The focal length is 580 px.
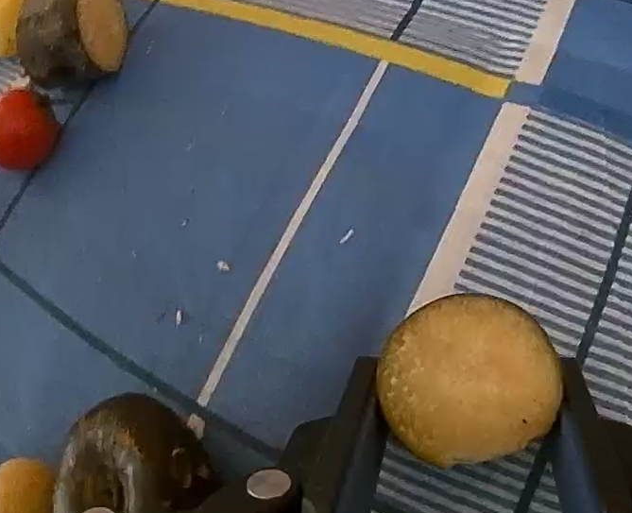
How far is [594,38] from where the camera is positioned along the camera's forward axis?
0.472 ft

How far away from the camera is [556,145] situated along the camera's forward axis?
0.14 meters

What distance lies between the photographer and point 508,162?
0.453 feet

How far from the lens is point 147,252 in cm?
15.6

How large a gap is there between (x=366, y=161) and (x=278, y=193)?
0.02 m

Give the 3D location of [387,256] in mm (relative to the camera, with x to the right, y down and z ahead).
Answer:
(17, 0, 138)

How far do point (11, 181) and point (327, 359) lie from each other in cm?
12.7

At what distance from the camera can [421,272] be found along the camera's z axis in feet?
0.44

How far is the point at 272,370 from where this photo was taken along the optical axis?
0.14 m

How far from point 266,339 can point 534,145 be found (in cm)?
8.2

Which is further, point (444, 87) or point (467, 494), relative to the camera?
point (444, 87)

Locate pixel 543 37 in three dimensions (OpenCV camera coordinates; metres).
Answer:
(0.063, -0.063, 0.148)

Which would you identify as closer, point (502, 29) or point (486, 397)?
point (486, 397)

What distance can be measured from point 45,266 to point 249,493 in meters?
0.11

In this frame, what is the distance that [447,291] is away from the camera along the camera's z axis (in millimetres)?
131

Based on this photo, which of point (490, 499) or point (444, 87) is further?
point (444, 87)

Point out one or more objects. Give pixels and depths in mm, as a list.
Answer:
- dark cut fruit (73, 27): 160 mm
- small yellow fruit (21, 504): 119 mm
- red tomato (21, 128): 164 mm

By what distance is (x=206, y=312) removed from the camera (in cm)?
14.5
